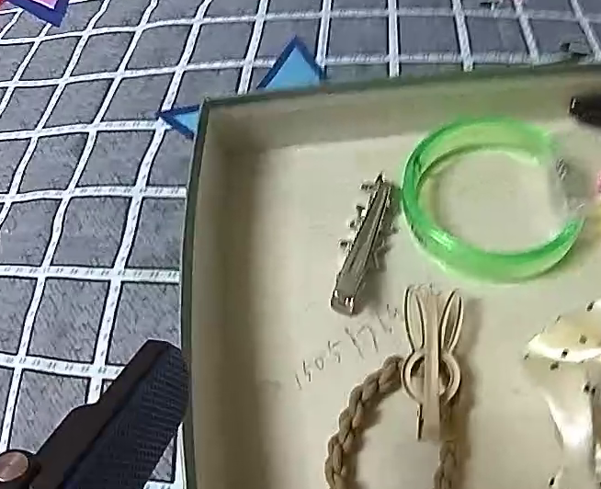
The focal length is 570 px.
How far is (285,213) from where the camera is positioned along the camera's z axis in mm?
238

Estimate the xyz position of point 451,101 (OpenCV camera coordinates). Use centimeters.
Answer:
(6.5, -6.3, 23.6)

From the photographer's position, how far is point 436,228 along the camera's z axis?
8.23 inches

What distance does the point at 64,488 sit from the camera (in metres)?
0.074

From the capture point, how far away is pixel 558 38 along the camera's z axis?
0.931 ft

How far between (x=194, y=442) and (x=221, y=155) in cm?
12.6

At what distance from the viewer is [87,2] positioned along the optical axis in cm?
35.8

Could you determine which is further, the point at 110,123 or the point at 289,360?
the point at 110,123

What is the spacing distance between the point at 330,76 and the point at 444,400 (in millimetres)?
178

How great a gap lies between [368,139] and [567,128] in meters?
0.096

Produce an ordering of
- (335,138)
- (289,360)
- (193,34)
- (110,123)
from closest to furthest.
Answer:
(289,360), (335,138), (110,123), (193,34)

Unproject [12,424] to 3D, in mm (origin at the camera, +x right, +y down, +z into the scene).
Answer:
(-121, 74, 203)

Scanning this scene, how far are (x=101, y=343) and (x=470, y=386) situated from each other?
143 mm

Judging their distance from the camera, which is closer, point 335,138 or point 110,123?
point 335,138

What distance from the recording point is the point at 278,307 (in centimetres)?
21.5

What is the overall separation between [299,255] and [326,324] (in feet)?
0.106

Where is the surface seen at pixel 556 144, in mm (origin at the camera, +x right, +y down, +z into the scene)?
(117, -45, 239)

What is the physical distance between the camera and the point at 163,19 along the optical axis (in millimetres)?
332

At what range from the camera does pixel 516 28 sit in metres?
0.292

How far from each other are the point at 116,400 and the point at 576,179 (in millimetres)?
208

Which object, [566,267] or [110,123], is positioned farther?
[110,123]

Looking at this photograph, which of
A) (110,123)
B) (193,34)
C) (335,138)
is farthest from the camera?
(193,34)

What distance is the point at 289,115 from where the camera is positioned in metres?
0.243
